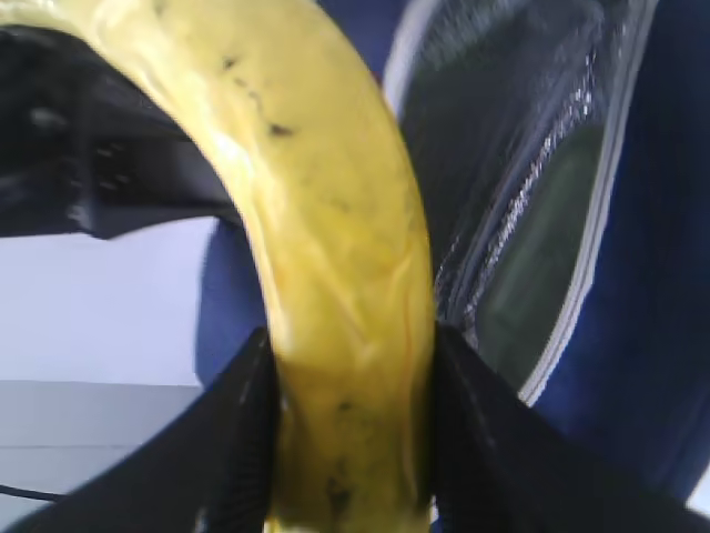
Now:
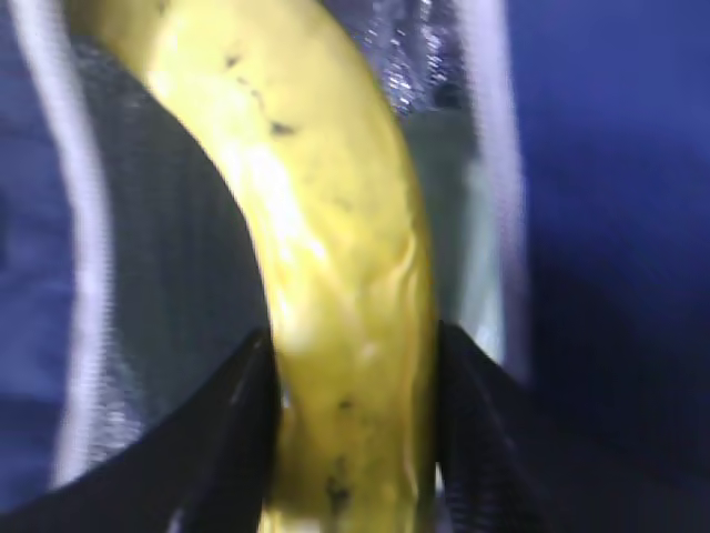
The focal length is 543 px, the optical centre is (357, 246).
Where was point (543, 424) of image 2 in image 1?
on the gripper
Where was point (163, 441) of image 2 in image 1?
on the gripper
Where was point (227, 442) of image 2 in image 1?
on the gripper
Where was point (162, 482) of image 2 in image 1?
on the gripper
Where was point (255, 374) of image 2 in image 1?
on the gripper
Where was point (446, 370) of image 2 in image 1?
on the gripper
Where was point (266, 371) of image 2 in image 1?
on the gripper
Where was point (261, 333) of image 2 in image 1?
on the gripper
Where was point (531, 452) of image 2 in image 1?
on the gripper
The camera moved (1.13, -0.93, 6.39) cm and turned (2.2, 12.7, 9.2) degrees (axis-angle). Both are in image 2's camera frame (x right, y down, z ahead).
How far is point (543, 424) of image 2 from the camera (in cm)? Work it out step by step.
In image 1: it moves with the camera, so can't triangulate
Estimated depth ~ 7.9 cm
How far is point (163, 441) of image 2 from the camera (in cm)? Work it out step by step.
In image 1: it moves with the camera, so can't triangulate
Estimated depth ~ 7.5 cm
